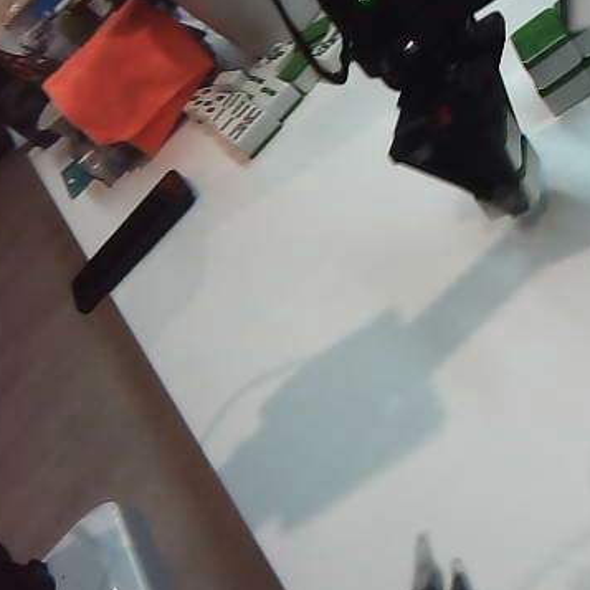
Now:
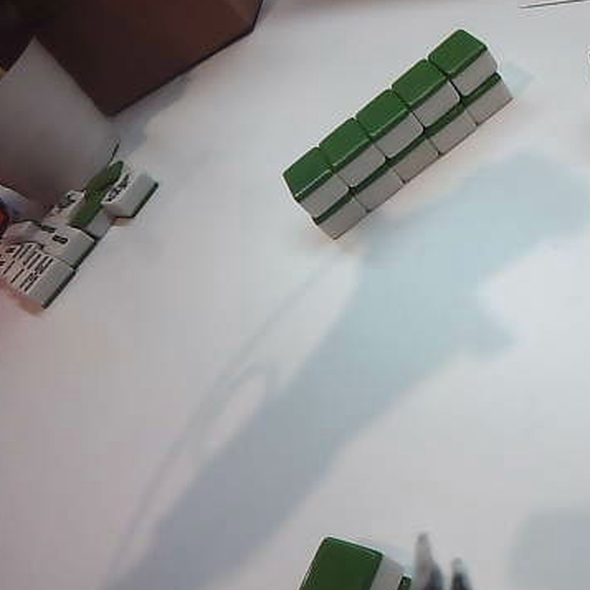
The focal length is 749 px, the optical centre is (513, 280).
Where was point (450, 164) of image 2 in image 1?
out of view
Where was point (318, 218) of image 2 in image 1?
[543, 91]
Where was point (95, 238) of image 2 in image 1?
[301, 93]
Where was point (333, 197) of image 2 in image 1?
[563, 67]
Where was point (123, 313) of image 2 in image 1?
[328, 172]
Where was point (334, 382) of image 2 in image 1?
[554, 273]
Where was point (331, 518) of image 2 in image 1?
[549, 418]
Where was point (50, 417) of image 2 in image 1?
[257, 267]
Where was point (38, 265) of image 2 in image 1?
[247, 115]
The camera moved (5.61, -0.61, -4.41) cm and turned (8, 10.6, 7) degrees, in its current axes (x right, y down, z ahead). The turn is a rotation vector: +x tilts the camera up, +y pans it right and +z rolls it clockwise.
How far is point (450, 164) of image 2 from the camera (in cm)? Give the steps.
Match in image 1: out of view, so can't triangulate
Estimated depth ≈ 52.3 cm
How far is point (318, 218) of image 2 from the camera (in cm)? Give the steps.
Match in image 1: (543, 91)
Lens distortion: small
With the camera's turn undone = (543, 91) rotated by (-8, -10.6, -7) degrees = (388, 204)
Shift in x = 388 - 318 = 70 px
Pixels from centre = 388 - 513 = -125 px
Depth = (focal length * move right - pixels from centre * move ahead) / shift = (749 * 5.61 - (-125) * (-4.41)) / 70 = (4201.89 - 551.25) / 70 = 3650.64 / 70 = 52.2 cm
